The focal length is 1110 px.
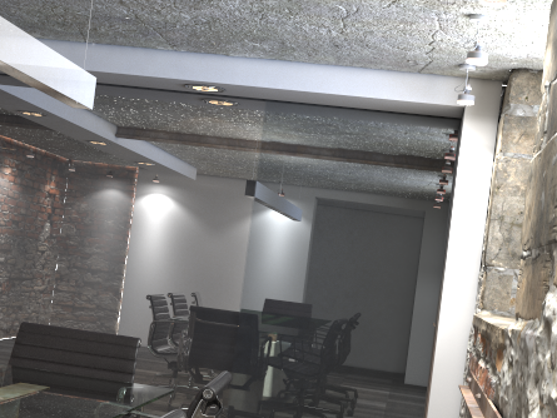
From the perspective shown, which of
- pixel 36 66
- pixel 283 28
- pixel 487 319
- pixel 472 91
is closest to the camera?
pixel 36 66

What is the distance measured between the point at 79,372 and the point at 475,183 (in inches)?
83.7

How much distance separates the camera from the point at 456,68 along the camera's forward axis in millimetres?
5055

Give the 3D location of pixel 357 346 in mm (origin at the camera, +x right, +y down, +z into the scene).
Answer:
(396, 692, 5608)

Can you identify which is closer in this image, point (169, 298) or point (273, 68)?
point (273, 68)

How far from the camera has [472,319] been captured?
17.0 feet

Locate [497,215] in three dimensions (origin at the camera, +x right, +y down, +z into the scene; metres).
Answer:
(0.95, 0.03, 4.87)

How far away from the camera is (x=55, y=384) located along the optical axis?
11.3ft

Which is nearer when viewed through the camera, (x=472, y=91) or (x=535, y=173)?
(x=535, y=173)

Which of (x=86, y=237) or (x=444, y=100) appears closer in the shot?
(x=444, y=100)

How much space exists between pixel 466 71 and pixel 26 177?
2408mm

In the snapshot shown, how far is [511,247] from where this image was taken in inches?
191

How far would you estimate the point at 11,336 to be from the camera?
5.86m

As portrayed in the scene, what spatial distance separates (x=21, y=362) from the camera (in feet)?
13.5

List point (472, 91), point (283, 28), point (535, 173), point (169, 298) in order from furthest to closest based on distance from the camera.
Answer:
1. point (169, 298)
2. point (472, 91)
3. point (283, 28)
4. point (535, 173)

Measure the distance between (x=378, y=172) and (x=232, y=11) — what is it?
4.98ft

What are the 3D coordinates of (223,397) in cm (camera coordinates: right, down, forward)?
(-28, 97, 570)

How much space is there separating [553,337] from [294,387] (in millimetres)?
3527

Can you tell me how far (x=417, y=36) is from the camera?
14.8 ft

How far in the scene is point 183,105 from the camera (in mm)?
5829

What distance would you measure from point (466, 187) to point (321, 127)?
0.88m

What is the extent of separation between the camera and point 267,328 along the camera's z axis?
5670mm

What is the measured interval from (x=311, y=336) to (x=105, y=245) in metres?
1.18
